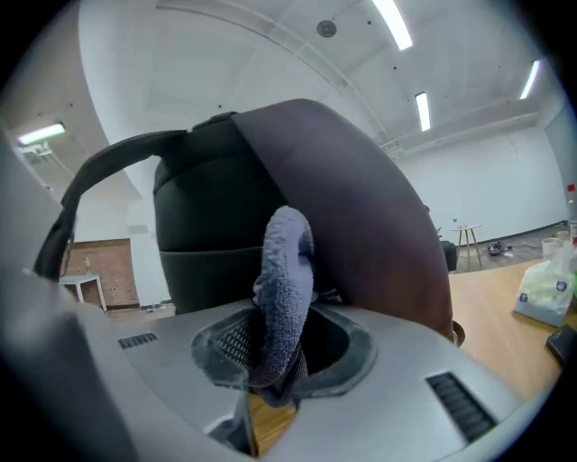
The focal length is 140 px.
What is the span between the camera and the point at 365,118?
94.40 inches

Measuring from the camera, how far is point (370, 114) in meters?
2.342

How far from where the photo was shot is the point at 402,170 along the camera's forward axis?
3089mm

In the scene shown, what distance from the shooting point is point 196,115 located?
71.42 inches

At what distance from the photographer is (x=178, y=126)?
6.077 ft
